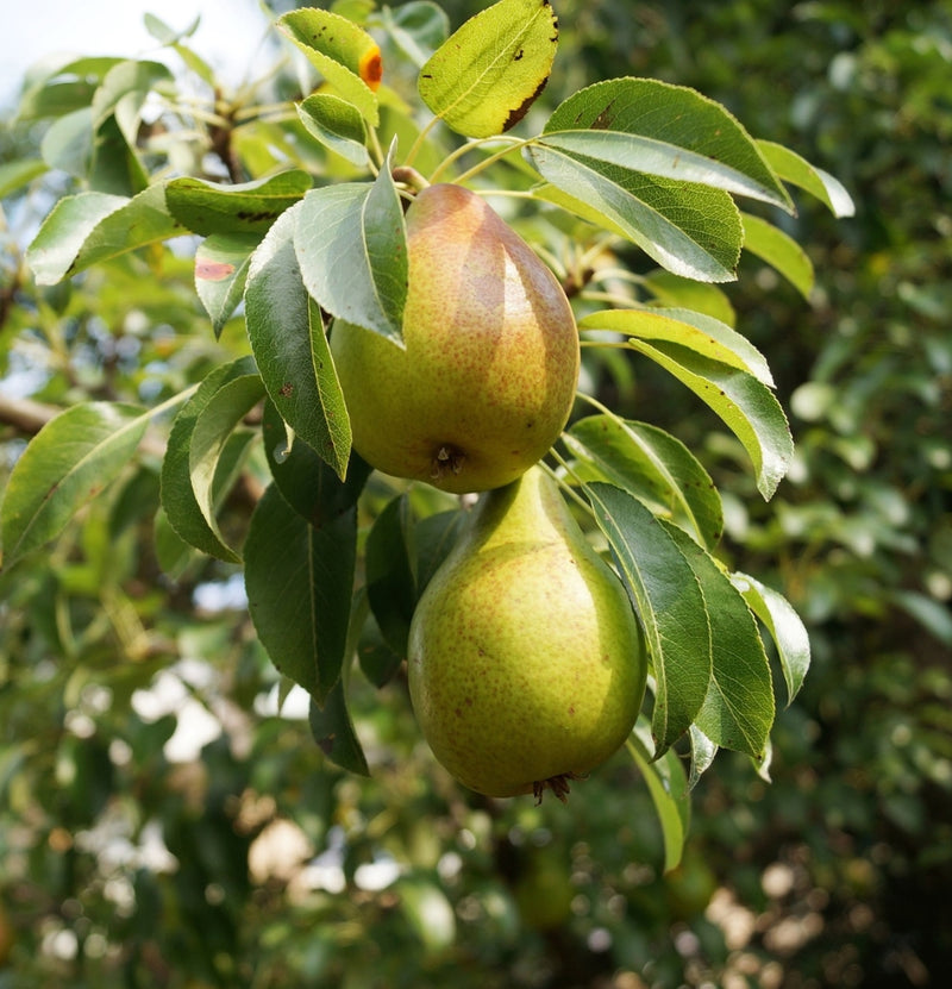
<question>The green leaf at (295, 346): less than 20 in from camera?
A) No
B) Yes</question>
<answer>B</answer>
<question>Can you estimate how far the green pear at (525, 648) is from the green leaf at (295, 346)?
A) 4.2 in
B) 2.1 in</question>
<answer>A</answer>
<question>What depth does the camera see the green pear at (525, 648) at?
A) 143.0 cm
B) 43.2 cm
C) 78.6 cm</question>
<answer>B</answer>
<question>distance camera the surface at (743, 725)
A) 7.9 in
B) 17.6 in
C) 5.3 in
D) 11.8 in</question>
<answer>B</answer>
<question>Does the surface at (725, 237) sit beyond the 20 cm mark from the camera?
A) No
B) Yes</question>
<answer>B</answer>
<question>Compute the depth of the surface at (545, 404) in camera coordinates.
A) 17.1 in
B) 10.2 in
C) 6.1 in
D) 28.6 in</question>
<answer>A</answer>
